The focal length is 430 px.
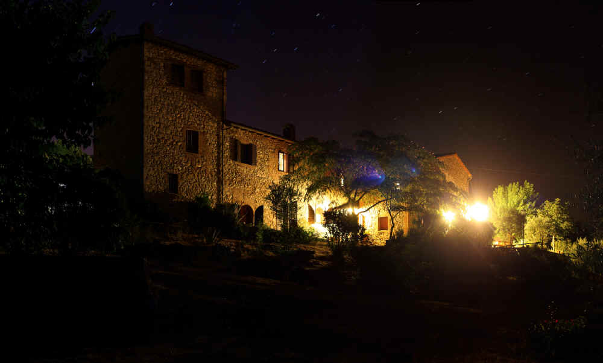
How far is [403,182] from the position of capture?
21438mm

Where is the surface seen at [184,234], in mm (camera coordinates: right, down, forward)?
(-4585, 2074, 16922)

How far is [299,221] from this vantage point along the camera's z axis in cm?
2523

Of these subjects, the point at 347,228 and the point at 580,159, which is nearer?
the point at 580,159

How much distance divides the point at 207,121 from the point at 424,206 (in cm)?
1186

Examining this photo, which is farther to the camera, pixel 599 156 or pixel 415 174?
pixel 415 174

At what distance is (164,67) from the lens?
20234 mm

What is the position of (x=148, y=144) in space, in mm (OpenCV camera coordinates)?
(-6853, -1669, 19328)

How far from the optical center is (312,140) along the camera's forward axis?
2244 cm

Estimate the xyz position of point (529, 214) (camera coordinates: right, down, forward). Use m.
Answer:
(16.69, 2.43, 31.73)

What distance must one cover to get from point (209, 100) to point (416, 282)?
13971mm

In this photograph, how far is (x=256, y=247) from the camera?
16312 mm

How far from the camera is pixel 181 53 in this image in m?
20.9

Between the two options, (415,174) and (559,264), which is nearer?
(559,264)

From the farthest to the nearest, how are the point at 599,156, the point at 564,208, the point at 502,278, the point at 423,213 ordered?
the point at 564,208, the point at 423,213, the point at 502,278, the point at 599,156

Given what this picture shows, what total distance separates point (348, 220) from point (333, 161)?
340 centimetres

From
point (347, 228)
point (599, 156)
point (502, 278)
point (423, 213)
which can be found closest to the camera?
point (599, 156)

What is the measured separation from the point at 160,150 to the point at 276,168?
7.79 meters

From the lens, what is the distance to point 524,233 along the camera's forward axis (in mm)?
30984

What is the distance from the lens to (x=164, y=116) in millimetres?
20156

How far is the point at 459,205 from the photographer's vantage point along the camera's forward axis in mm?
21656

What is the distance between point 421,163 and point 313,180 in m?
5.45

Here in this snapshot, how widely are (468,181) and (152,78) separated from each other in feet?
88.3
